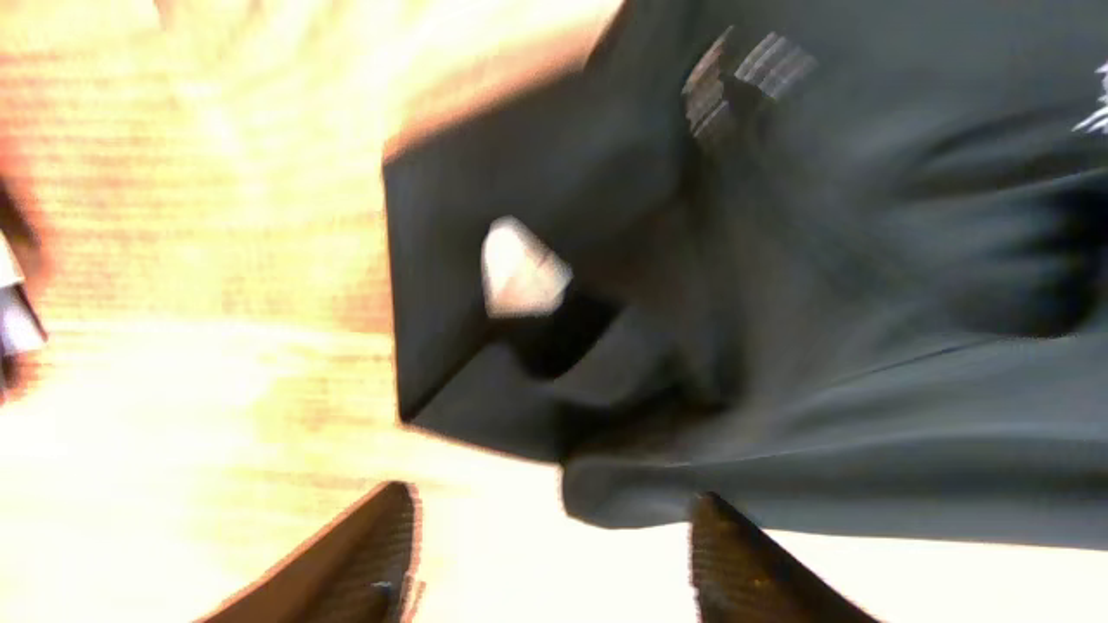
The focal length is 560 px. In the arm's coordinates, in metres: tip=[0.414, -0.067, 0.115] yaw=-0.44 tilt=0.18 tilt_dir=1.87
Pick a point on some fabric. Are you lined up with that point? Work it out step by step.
Fabric: at (837, 369)
Where the gripper would land: (591, 301)
Offset right in the picture ≈ 0.088 m
Offset up in the picture ≈ -0.020 m
Picture right, in the arm's axes = (cos(yaw), sin(yaw)) = (cos(-0.44), sin(-0.44)) = (0.905, -0.426)
Picture up, in the arm's axes = (-sin(yaw), cos(yaw)) = (0.426, 0.905)
Move = offset right * picture right + offset up * picture up = 0.088 * (0.905, -0.426) + (-0.020) * (0.426, 0.905) = (0.071, -0.056) m
New position = tip + move = (0.414, -0.067) + (0.071, -0.056) = (0.485, -0.123) m
Length of the move = sqrt(0.071^2 + (-0.056)^2) = 0.090 m
Lined up (within 0.02 m)? 0.090 >= 0.02, so no
